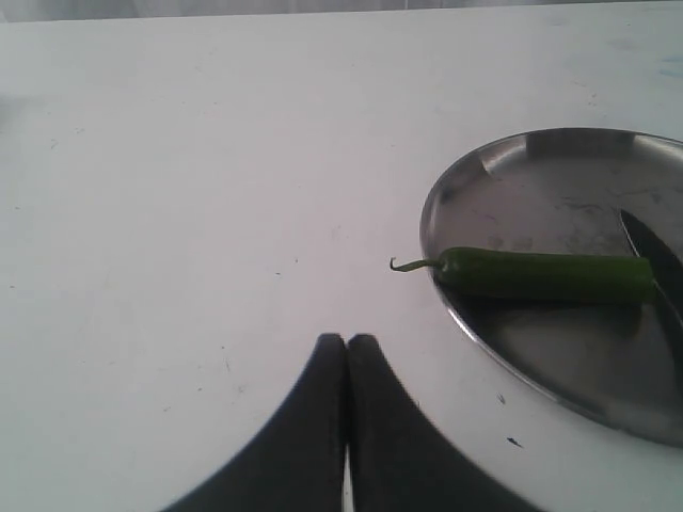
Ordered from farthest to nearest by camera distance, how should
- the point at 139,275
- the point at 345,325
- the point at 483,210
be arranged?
the point at 483,210
the point at 139,275
the point at 345,325

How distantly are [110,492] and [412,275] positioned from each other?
0.605ft

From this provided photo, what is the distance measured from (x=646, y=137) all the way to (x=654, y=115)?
0.255ft

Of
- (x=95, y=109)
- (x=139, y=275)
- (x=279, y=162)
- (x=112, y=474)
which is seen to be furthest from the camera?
(x=95, y=109)

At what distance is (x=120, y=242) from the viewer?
0.336 meters

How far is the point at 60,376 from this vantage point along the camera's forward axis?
0.850ft

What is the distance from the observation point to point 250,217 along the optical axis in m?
0.356

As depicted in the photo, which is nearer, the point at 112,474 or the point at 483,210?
the point at 112,474

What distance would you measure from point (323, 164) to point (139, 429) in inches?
9.22

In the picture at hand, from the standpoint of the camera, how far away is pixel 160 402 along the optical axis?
247 mm

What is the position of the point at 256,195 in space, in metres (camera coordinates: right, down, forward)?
(-0.059, -0.026, 0.375)

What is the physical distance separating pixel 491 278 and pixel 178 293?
0.174 metres

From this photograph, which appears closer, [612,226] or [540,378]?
[540,378]

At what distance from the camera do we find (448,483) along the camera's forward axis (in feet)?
0.211

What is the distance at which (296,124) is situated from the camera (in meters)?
0.458

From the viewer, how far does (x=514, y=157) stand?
1.301 feet

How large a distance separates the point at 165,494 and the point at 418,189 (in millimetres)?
250

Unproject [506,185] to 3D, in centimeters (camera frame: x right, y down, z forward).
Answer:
(11.9, -3.4, 37.7)

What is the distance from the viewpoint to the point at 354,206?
36.4 centimetres

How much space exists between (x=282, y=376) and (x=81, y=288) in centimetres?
13.5

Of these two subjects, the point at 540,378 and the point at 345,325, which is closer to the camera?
the point at 540,378

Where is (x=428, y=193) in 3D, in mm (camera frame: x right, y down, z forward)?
(63, -28, 374)

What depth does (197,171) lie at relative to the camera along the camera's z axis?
15.77 inches
